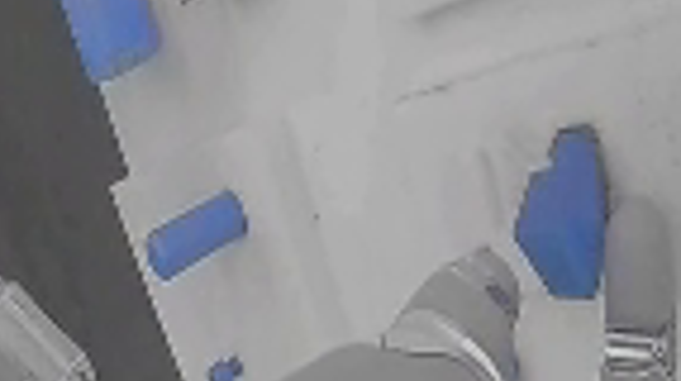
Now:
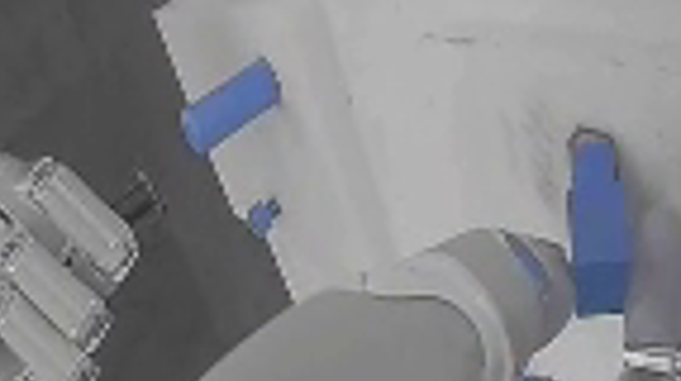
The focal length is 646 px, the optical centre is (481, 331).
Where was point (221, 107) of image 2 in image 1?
[187, 232]
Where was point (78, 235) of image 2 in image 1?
[28, 361]
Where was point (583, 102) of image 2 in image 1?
[561, 103]
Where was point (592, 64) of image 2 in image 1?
[567, 56]
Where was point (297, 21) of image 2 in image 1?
[263, 140]
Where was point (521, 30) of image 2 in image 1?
[492, 65]
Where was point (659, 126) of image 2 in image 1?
[639, 93]
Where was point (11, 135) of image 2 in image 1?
out of view
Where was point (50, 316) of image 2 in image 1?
out of view
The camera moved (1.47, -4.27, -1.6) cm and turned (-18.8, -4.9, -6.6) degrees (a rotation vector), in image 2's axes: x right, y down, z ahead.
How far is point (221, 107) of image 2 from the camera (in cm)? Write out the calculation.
Match in image 1: (187, 232)
Lens distortion: too large to triangulate
Estimated depth ≈ 21.6 cm
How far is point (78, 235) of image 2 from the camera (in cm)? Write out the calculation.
Match in image 1: (28, 361)
Lens distortion: too large to triangulate
Estimated depth ≈ 21.1 cm
